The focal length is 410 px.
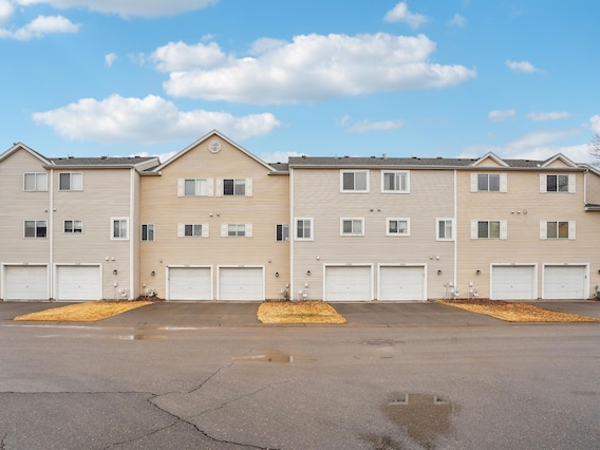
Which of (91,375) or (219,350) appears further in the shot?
(219,350)

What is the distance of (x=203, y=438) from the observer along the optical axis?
18.8 ft

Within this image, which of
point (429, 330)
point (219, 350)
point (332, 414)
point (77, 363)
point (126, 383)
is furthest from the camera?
point (429, 330)

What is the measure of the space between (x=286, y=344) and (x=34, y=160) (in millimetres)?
23039

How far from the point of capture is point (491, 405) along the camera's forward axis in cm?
739

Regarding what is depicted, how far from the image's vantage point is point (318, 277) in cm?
2598

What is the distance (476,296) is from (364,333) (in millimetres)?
14351

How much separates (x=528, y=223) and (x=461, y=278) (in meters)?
5.89

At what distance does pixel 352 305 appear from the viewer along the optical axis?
23947mm

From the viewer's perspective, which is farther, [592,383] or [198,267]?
[198,267]

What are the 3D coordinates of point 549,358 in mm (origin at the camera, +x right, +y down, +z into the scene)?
(6717, 3597, 11124)

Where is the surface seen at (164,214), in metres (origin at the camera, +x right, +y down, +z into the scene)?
(-8.98, -0.66, 26.67)

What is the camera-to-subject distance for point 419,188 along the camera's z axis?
2686cm

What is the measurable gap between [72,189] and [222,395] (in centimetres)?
2348

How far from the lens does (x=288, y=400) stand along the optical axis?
741 cm

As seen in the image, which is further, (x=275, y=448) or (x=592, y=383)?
(x=592, y=383)

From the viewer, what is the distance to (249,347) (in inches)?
488

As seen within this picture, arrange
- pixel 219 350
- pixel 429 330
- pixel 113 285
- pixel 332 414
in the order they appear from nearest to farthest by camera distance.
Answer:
1. pixel 332 414
2. pixel 219 350
3. pixel 429 330
4. pixel 113 285

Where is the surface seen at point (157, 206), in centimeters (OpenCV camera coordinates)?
(-943, -122, 2676)

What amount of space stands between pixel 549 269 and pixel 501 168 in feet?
24.5

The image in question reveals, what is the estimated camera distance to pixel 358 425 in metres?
6.33

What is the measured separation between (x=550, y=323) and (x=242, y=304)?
15.8 metres

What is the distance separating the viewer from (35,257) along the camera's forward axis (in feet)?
84.8
